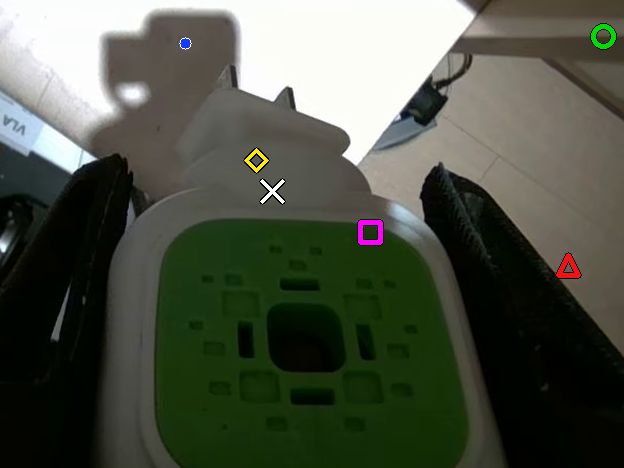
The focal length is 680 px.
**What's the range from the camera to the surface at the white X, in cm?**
10.2

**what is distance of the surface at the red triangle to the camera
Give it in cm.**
130.5

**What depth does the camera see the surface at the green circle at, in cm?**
29.6

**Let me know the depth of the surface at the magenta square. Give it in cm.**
9.5

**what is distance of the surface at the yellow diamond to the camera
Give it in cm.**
10.7

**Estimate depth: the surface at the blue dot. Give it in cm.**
37.9

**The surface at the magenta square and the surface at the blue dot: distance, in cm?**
31.5

